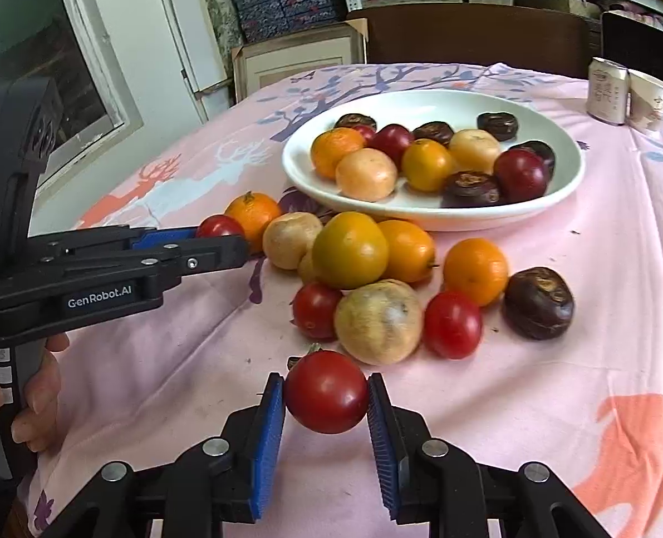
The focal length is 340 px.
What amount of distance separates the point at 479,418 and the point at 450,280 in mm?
69

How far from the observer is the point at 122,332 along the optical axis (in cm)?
21.2

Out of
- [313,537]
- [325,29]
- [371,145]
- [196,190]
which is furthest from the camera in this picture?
[325,29]

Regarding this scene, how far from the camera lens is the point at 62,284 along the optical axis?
0.095 meters

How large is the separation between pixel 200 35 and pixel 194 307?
158.0cm

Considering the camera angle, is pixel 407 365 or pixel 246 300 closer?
pixel 407 365

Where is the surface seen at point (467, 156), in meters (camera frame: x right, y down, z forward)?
(0.102, -0.087, 0.236)

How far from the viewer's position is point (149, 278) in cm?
12.3

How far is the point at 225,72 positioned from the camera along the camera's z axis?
141.5cm

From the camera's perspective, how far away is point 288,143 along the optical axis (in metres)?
0.294

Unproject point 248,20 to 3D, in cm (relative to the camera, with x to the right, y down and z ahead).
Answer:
(-39.5, -123.0, 132.4)

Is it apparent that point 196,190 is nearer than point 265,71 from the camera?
Yes

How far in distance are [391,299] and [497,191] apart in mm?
120

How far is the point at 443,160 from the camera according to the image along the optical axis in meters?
0.224

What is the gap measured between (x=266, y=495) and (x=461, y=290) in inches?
5.08

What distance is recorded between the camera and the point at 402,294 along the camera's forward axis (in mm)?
145

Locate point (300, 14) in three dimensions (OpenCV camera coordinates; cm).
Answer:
(-13.0, -114.6, 121.8)

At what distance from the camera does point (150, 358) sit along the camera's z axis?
0.190 metres

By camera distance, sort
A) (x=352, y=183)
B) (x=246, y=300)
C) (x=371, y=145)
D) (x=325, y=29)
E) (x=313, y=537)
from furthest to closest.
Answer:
(x=325, y=29) > (x=371, y=145) > (x=352, y=183) > (x=246, y=300) > (x=313, y=537)

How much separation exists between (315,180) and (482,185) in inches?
5.15

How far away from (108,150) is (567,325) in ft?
4.713

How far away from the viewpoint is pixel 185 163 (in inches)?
16.22

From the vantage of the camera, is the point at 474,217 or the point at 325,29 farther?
the point at 325,29
